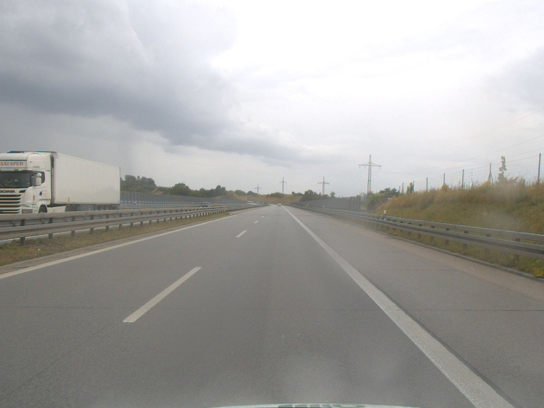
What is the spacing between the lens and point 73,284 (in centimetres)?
1023

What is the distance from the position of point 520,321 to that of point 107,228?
2023 centimetres

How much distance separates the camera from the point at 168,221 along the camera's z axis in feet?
122

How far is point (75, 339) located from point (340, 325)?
3.11 meters

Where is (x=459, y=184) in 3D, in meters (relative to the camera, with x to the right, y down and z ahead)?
(11.09, -1.12, 32.10)

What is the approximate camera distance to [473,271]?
42.2 ft

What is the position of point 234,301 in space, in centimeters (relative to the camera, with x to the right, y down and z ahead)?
(-58, 145, 860)

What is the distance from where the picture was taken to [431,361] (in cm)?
544

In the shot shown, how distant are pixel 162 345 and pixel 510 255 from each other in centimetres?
1205

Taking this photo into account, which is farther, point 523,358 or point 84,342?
point 84,342

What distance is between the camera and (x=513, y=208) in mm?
20543

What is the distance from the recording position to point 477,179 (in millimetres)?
28811

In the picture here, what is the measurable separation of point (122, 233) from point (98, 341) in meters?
19.4

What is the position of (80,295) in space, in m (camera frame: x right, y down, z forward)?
(-3.10, 1.41, 9.05)

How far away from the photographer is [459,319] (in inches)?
287

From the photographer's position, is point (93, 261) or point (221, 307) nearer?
point (221, 307)

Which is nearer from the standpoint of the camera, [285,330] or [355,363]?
[355,363]

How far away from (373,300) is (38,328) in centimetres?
480

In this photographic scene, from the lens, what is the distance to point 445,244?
65.9 feet

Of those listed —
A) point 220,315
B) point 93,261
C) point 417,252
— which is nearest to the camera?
point 220,315

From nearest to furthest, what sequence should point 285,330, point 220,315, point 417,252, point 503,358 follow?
point 503,358, point 285,330, point 220,315, point 417,252

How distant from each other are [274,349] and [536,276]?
28.7 ft

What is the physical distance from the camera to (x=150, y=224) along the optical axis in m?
32.6
